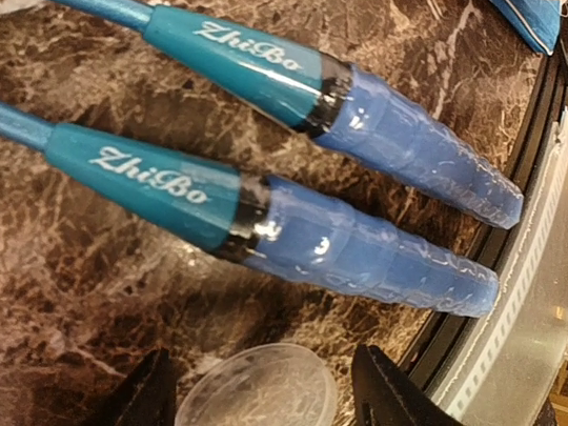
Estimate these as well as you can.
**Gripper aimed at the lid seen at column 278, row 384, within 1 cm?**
No.

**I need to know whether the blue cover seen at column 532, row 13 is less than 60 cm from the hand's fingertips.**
Yes.

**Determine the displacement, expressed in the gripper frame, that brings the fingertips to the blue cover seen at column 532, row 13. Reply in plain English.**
The TCP reaches the blue cover seen at column 532, row 13 after a tool-frame translation of 20.9 cm right, 11.9 cm up and 17.3 cm forward.

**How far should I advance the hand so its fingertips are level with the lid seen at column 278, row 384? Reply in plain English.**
Only counting the approach direction, the lid seen at column 278, row 384 is forward of the fingertip plane by 1.2 cm.

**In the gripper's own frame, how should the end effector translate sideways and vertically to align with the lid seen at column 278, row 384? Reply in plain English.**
To line the gripper up with the lid seen at column 278, row 384 in its own frame, it should move 0.5 cm right and 2.9 cm down.

